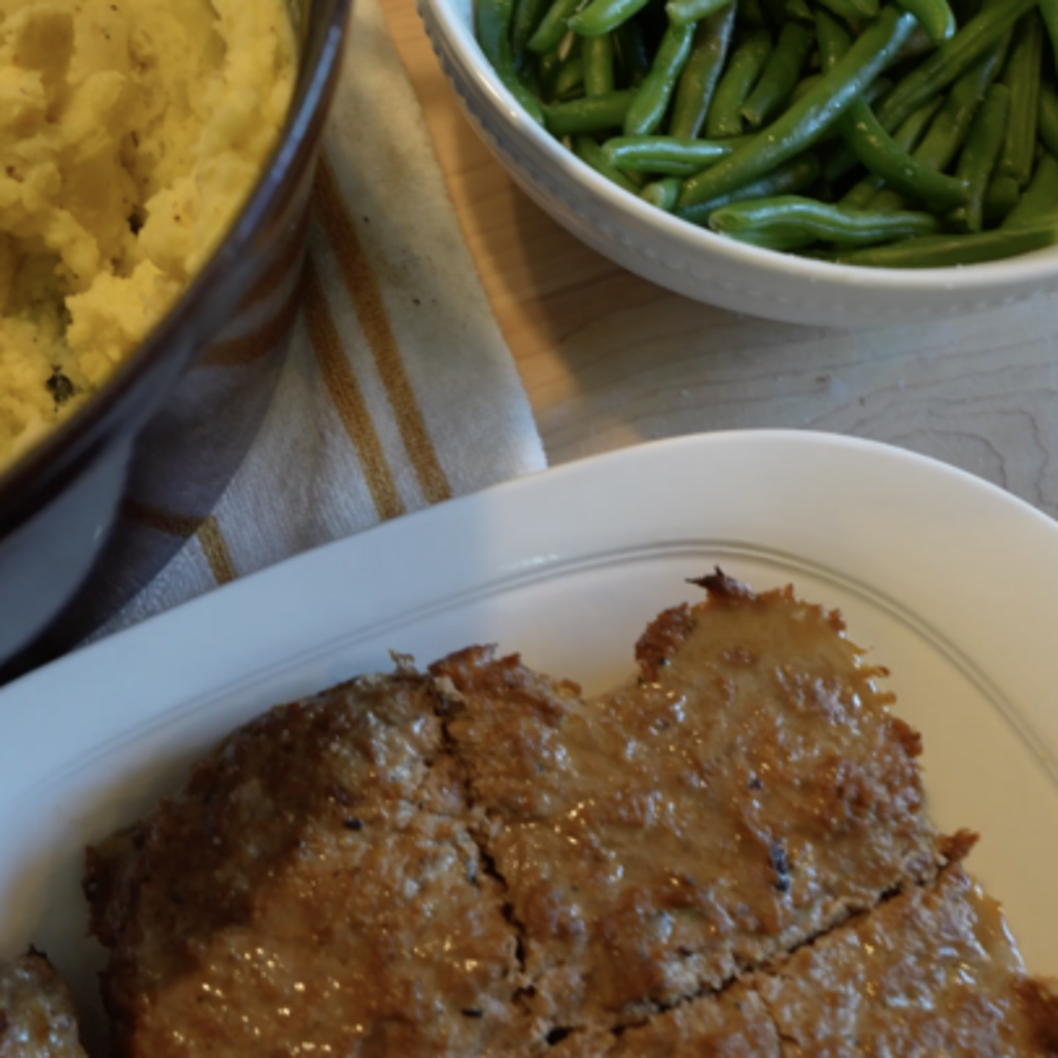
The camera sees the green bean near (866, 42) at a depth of 428 millimeters.
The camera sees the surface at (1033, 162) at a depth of 437 millimeters.
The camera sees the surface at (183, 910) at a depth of 367 millimeters.
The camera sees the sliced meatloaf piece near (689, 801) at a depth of 381 millimeters.
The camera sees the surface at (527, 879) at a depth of 376 millimeters.
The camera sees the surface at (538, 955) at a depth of 371 millimeters.
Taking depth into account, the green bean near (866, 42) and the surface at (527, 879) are 223 millimeters apart.
